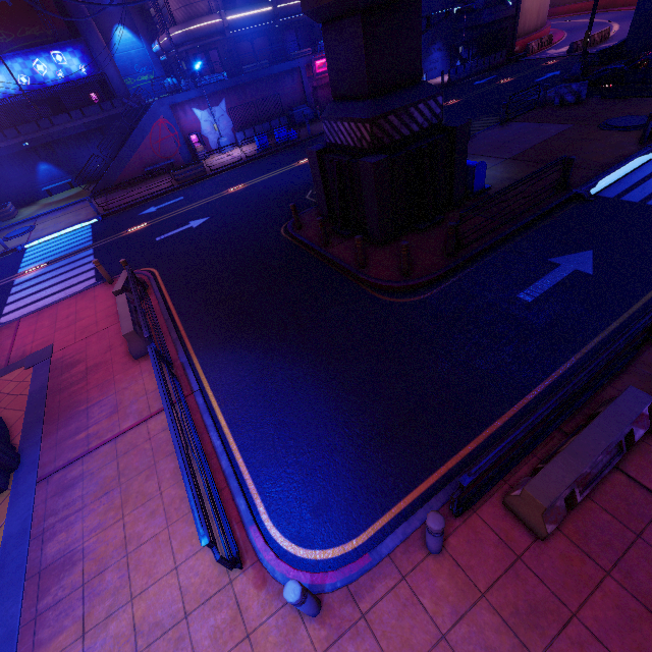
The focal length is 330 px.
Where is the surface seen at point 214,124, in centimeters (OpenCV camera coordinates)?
(-928, -1674, 2712)

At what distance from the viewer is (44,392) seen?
8.98 m

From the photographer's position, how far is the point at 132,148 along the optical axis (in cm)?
2548

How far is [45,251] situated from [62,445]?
55.2 ft

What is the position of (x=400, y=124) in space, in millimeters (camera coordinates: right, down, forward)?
(2300, -6182, 10016)

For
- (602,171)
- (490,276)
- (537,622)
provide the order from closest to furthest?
(537,622) → (490,276) → (602,171)

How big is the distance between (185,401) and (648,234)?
13.0 meters

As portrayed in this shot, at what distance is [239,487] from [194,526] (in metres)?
0.91

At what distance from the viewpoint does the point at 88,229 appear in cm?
2023

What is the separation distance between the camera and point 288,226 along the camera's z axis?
45.7 feet

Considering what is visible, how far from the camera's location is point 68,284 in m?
14.6

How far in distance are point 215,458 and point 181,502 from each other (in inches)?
35.1

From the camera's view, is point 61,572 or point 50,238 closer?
point 61,572

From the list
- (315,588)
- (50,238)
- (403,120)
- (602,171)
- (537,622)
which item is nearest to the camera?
(537,622)

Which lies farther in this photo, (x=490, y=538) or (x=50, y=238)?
(x=50, y=238)

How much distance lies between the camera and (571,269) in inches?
340

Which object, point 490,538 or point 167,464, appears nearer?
point 490,538

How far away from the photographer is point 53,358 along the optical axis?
10180 mm

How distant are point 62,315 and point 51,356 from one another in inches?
104

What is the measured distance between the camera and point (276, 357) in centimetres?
846

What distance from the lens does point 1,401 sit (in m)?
9.09

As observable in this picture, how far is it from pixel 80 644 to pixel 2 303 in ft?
51.9

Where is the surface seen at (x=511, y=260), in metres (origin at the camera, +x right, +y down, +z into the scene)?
(5.39, -1.90, 9.45)
